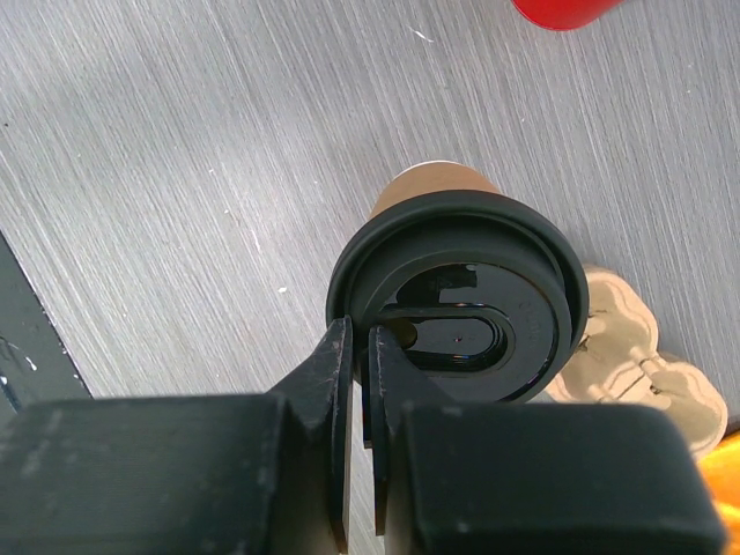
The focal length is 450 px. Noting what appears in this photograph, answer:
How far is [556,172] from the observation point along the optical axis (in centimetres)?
39.9

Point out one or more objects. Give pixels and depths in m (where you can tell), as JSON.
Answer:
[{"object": "takeout coffee", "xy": [430, 185]}, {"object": "black lid", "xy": [509, 278], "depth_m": 0.132}]

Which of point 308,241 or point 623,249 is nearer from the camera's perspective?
point 308,241

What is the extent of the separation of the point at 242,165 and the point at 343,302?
26.1 centimetres

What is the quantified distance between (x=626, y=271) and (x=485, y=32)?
250mm

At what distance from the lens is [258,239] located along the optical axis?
0.384 meters

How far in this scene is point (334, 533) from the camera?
0.292 ft

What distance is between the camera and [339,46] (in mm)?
362

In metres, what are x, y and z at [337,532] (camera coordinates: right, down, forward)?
(-0.007, 0.051, 0.090)

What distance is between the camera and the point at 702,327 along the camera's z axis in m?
0.444

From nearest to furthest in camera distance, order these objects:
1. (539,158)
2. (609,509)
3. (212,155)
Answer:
(609,509) → (212,155) → (539,158)

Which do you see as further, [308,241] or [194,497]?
[308,241]

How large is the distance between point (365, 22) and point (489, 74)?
11.1 centimetres

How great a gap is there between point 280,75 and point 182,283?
19.0 centimetres

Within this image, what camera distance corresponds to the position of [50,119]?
350 millimetres

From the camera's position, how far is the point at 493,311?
0.136 m

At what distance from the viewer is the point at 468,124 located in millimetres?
384

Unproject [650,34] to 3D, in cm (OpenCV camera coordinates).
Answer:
(24.0, -20.9, 38.5)
